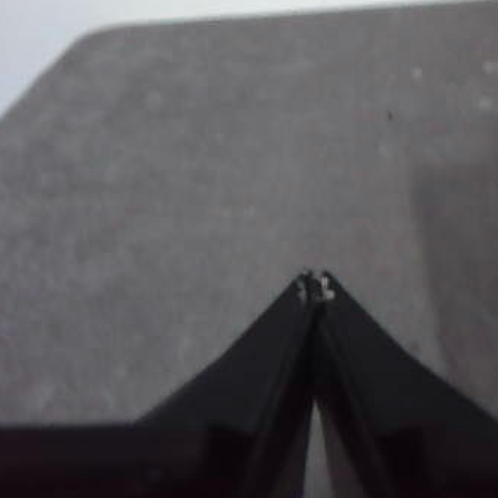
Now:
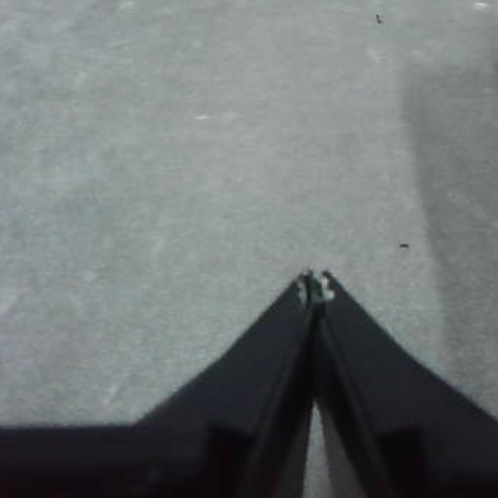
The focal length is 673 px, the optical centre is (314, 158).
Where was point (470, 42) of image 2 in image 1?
[476, 141]
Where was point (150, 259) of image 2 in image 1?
[177, 356]
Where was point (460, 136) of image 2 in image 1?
[466, 236]
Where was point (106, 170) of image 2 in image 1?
[135, 265]
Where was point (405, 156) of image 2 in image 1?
[415, 256]
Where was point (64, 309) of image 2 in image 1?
[97, 406]
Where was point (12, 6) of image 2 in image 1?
[47, 97]
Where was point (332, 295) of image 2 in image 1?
on the gripper
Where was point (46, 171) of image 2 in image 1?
[80, 265]
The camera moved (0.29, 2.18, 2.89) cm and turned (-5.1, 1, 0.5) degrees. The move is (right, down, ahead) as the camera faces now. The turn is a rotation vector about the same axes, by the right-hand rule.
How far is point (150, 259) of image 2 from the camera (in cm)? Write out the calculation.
In image 1: (177, 356)
Lens distortion: small
Without the rotation = (177, 356) rotated by (5.1, -1, -0.5) degrees = (169, 294)
Parallax in y = 294 - 259 = 35 px
Pixels from centre = 294 - 158 = 136 px
Depth = (focal length * move down - pixels from centre * move ahead) / parallax = (673 * 2.18 - 136 * 2.89) / 35 = (1467.14 - 393.04) / 35 = 1074.1 / 35 = 30.7 cm
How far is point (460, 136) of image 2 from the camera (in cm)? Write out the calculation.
In image 1: (466, 236)
Lens distortion: small
Without the rotation = (466, 236) rotated by (5.1, -1, -0.5) degrees = (453, 174)
Parallax in y = 174 - 136 = 38 px
Pixels from centre = 174 - 158 = 16 px
Depth = (focal length * move down - pixels from centre * move ahead) / parallax = (673 * 2.18 - 16 * 2.89) / 38 = (1467.14 - 46.24) / 38 = 1420.9 / 38 = 37.4 cm
